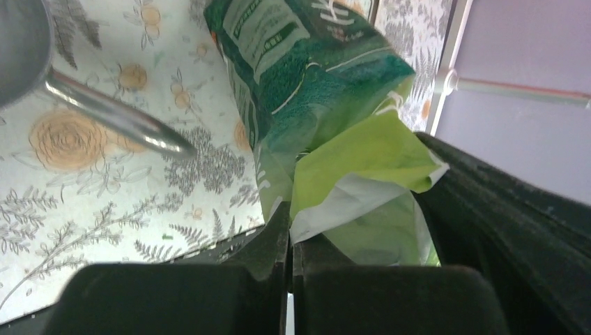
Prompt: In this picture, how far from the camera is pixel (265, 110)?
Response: 16.3 cm.

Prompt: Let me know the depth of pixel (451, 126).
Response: 68.8 cm.

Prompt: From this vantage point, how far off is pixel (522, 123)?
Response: 59.5 cm.

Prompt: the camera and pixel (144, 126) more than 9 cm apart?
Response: Yes.

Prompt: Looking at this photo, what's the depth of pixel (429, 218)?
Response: 11.2 cm.

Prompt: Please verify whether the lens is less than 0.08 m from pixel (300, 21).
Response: No.

